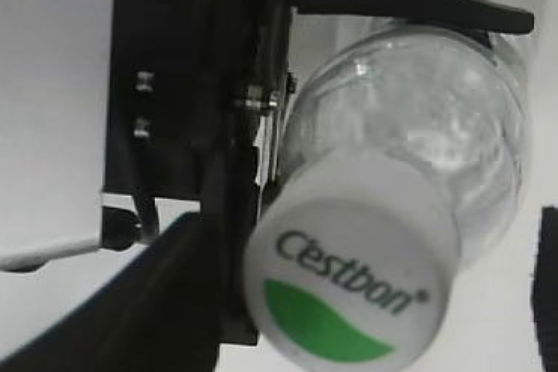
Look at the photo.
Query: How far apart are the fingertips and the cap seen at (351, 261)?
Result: 0.015 meters
